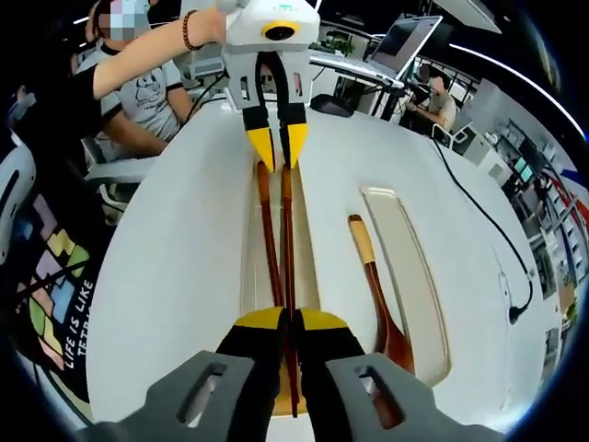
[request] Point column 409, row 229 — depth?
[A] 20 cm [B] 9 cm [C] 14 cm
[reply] [A] 20 cm
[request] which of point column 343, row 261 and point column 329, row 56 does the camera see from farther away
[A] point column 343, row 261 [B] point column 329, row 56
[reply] [B] point column 329, row 56
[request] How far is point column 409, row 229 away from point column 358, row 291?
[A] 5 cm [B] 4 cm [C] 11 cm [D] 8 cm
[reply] [C] 11 cm
